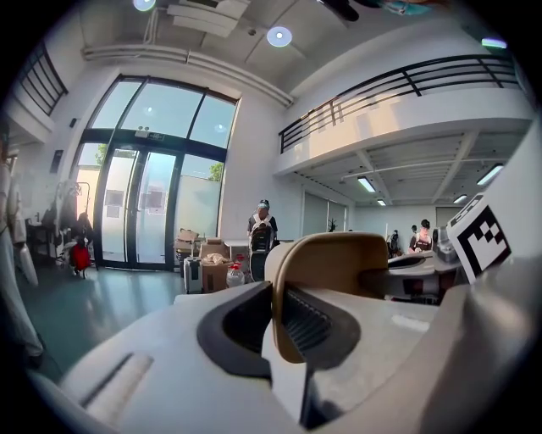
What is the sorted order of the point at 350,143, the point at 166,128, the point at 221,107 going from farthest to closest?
the point at 221,107, the point at 166,128, the point at 350,143

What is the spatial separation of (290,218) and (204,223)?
6.612 ft

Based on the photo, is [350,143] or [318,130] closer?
[350,143]

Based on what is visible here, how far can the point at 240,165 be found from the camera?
2.528 m

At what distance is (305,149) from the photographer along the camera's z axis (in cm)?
212.4

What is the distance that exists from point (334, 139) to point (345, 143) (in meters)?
0.227

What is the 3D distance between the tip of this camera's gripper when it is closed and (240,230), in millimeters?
2520

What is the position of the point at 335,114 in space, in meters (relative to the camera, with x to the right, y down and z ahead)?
(1.170, -1.912, 1.831)

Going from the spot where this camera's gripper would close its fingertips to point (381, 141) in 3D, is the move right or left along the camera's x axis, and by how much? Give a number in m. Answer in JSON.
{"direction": "right", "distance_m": 1.435}

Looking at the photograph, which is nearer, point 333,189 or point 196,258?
point 196,258

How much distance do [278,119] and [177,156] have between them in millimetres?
2702

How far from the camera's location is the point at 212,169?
2422 millimetres

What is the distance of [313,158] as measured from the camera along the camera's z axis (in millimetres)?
2029

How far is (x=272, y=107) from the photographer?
2.873 metres

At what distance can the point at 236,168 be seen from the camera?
248.4cm

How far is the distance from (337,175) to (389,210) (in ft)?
10.681

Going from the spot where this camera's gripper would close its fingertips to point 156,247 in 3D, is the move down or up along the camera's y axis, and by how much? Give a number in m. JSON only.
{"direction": "down", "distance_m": 0.496}

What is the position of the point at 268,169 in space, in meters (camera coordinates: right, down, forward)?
(-0.099, -1.130, 2.868)

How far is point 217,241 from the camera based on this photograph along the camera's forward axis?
2.041m

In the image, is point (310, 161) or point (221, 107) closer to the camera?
point (310, 161)

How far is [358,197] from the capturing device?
4.585 m

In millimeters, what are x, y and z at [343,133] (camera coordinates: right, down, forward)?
(1040, -1244, 1526)

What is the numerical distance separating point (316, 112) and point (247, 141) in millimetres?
1624

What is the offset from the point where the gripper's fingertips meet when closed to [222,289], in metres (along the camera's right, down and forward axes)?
(-0.722, 0.965, 1.513)

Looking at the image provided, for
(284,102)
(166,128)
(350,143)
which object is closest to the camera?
(350,143)

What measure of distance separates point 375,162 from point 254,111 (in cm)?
302.6

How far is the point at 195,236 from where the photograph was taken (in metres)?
1.891
